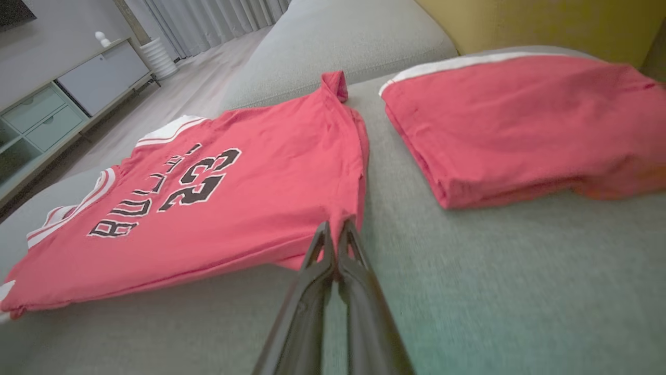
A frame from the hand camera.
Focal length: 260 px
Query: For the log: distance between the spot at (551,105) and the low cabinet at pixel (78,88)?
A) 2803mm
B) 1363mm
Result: A)
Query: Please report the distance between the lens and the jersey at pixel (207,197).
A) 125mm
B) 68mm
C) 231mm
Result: C)
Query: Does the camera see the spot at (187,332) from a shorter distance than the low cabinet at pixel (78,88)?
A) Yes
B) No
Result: A)
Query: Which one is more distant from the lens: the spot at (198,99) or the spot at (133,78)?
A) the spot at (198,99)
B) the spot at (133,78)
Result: B)
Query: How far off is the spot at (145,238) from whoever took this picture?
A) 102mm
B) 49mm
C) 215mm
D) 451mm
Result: C)
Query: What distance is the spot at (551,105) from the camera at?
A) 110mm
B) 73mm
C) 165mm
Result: C)
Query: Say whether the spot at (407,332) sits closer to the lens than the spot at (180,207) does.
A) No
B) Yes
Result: B)
